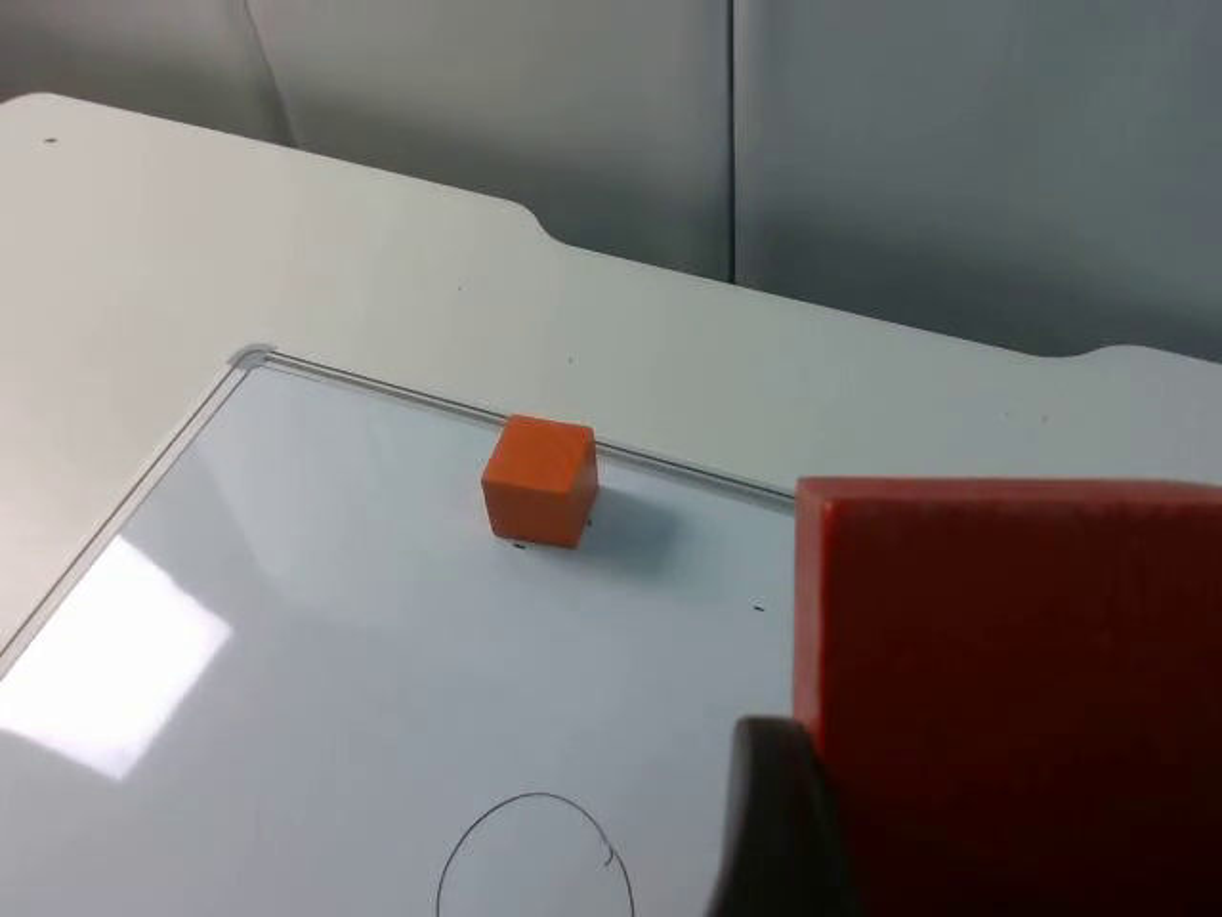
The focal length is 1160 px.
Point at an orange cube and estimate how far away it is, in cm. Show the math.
Pixel: (541, 476)
Opposite edges: (529, 540), (550, 422)
Size in pixels = sqrt((550 - 529)^2 + (540 - 422)^2) = 120 px
True size ≈ 6.7 cm
Distance from the camera = focal length * true size / size in pixels = 1160 * 6.7 / 120 = 64.8 cm
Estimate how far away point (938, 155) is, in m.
0.703
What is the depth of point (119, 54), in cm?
100.2
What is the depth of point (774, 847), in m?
0.090
